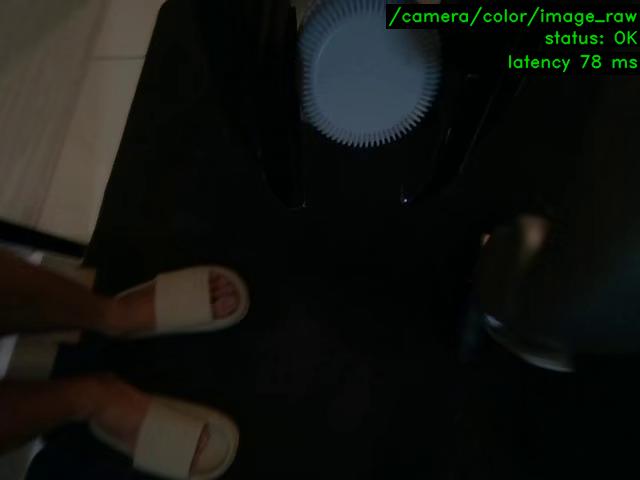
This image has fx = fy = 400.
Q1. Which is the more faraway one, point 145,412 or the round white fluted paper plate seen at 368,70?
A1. Point 145,412, it's more distant.

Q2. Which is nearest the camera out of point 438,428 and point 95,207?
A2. Point 438,428, I think.

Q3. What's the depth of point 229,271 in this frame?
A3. The depth is 599 mm.

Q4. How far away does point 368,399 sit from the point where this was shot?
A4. Around 551 mm.

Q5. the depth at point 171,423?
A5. About 531 mm.

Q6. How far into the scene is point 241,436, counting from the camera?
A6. 560 mm.

